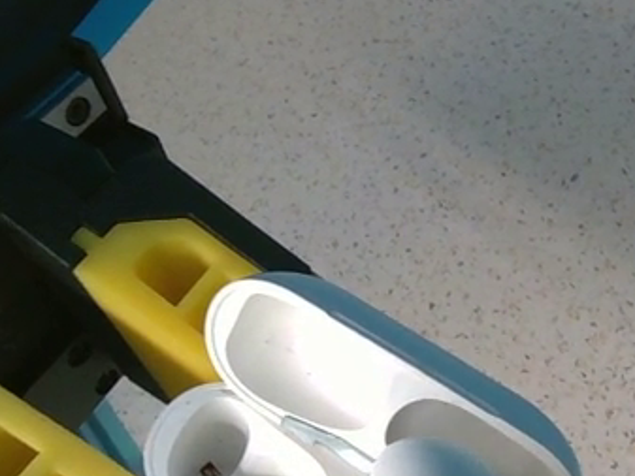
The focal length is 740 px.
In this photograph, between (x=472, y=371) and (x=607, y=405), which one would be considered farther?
(x=607, y=405)

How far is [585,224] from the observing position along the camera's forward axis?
1.249ft

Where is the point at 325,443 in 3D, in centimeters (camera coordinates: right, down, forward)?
(0.1, 3.0, 10.8)

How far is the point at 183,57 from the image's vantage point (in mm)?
598

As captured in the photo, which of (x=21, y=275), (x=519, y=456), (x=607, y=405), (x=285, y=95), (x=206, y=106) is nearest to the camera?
(x=519, y=456)

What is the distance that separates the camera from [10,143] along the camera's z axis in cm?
13.9

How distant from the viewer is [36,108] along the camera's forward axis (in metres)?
0.148

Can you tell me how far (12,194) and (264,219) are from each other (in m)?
0.364

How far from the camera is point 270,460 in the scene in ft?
0.370

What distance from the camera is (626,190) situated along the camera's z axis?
376mm

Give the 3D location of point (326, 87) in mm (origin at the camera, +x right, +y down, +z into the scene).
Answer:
(8, -100, 511)

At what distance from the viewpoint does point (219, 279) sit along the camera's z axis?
0.421 feet

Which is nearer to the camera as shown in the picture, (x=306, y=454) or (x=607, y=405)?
(x=306, y=454)

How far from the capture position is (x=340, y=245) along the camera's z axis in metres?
0.456

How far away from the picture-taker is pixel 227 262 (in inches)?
5.09

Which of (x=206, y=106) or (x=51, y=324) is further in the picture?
(x=206, y=106)

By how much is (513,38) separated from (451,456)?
1.302 feet

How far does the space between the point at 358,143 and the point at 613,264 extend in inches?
7.24

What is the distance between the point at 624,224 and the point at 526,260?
54 mm

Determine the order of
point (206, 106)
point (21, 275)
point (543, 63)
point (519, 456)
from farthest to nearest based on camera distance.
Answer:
1. point (206, 106)
2. point (543, 63)
3. point (21, 275)
4. point (519, 456)

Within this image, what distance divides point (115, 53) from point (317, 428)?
23.03 inches

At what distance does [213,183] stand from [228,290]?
0.428 meters

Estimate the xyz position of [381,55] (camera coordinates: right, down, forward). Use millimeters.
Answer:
(43, -119, 498)
